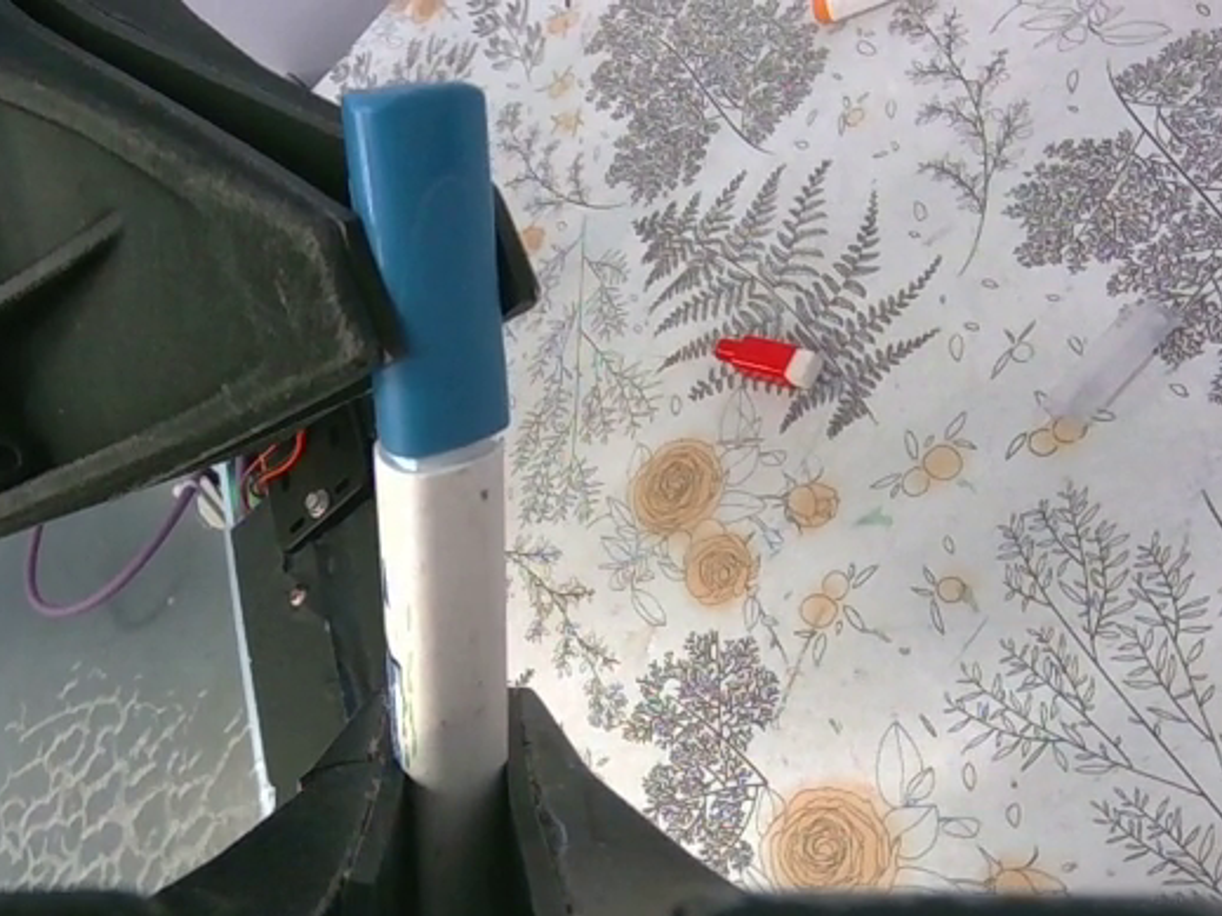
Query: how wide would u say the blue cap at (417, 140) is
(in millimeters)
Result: around 10 millimeters
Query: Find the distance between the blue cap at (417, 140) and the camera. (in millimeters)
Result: around 81 millimeters
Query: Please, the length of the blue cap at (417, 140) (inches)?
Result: around 1.2 inches
